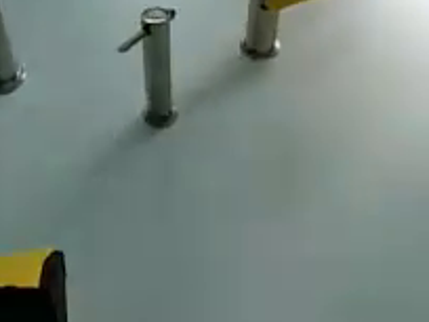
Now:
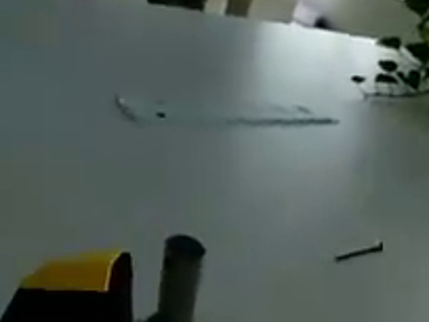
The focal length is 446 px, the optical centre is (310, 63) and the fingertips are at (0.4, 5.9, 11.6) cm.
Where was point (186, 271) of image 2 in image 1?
out of view
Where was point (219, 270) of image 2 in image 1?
[43, 22]
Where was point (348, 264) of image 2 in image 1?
out of view
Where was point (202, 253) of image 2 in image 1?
out of view
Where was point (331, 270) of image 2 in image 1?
out of view
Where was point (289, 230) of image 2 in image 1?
out of view
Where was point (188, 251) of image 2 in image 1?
out of view
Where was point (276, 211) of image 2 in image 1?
out of view
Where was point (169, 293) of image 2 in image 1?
out of view
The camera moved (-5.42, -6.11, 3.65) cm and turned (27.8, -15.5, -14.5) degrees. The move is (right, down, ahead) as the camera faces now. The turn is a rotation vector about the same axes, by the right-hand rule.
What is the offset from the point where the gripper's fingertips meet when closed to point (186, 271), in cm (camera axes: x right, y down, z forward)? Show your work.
Same point in image 1: out of view, so can't triangulate
Depth by eye ~ 18.4 cm
Right of the camera ~ -5.7 cm
Down from the camera ~ 9.6 cm
Offset = (right, down, depth) - fingertips = (-5.7, 9.6, 18.4) - (0.4, 5.9, 11.6) = (-6.1, 3.7, 6.8) cm
Would the fingertips close on that exact spot? no
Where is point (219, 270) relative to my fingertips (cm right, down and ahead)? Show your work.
Same point in image 1: (43, 22)
Lens distortion: too large to triangulate
Depth by eye ~ 26.6 cm
Right of the camera ~ -5.9 cm
Down from the camera ~ 13.6 cm
Offset = (right, down, depth) - fingertips = (-5.9, 13.6, 26.6) - (0.4, 5.9, 11.6) = (-6.3, 7.7, 15.0) cm
Would the fingertips close on that exact spot? no
